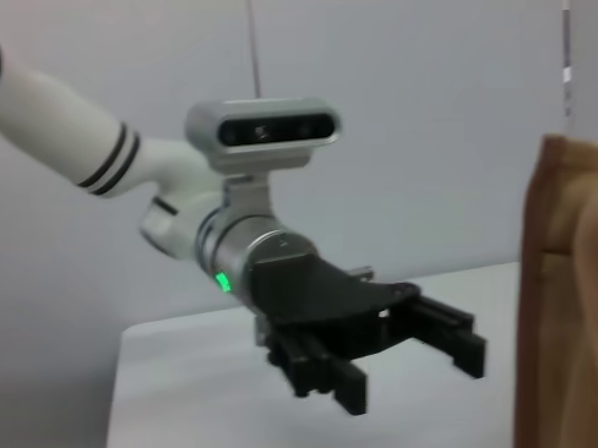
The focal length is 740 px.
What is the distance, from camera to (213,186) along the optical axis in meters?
0.61

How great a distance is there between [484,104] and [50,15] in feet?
1.69

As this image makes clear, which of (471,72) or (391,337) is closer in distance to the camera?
(391,337)

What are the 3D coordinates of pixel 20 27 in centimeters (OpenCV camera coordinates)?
(-29.4, -20.8, 80.9)

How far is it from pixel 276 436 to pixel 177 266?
30.5 centimetres

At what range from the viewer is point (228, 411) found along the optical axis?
0.68 meters

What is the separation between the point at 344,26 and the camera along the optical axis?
87.1cm

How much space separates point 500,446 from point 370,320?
22.1 centimetres

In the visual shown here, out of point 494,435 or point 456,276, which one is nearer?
point 494,435

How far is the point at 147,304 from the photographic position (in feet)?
2.89

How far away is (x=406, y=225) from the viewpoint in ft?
3.10

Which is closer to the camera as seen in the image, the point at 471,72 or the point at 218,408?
the point at 218,408

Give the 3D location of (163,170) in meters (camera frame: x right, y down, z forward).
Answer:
(-0.110, -0.043, 0.610)

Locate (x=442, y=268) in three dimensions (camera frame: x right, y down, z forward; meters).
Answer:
(0.190, 0.059, 0.969)

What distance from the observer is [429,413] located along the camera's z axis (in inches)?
25.29

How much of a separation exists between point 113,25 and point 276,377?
420 millimetres

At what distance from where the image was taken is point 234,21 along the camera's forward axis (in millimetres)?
847

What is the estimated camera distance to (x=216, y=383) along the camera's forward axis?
2.409 ft

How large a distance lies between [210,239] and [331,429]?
0.21m

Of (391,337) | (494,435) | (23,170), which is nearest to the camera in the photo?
(391,337)

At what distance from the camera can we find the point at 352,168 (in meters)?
0.91

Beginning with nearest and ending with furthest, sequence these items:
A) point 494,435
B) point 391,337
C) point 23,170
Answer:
point 391,337 < point 494,435 < point 23,170

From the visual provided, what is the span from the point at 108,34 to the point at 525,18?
1.618 feet
